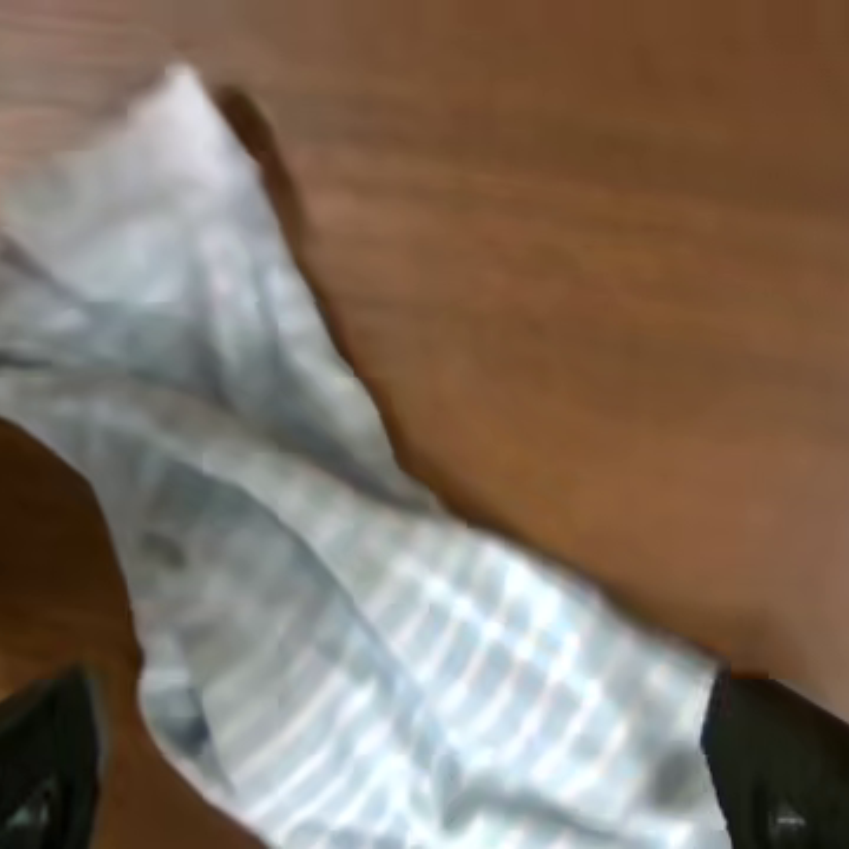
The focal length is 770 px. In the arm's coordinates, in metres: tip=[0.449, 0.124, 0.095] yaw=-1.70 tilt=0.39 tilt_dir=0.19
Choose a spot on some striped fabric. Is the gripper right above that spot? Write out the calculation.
Striped fabric: pixel (406, 694)
Going straight down, the gripper lands at: (475, 536)
Offset right in the image ≈ -0.018 m
Offset up in the image ≈ -0.043 m
Image right, in the arm's axes = (cos(yaw), sin(yaw)) = (cos(-1.70), sin(-1.70)) = (-0.129, -0.992)
Image up, in the arm's axes = (-sin(yaw), cos(yaw)) = (0.992, -0.129)
Move = offset right · image right + offset up · image up = -0.018 · (-0.129, -0.992) + (-0.043) · (0.992, -0.129) = (-0.040, 0.023) m
Goal = tip + move = (0.449, 0.124) + (-0.040, 0.023) = (0.409, 0.147) m
Distance to move = √((-0.040)² + 0.023²) = 0.046 m
Lined up (within 0.02 m)? 0.046 ≥ 0.02, so no
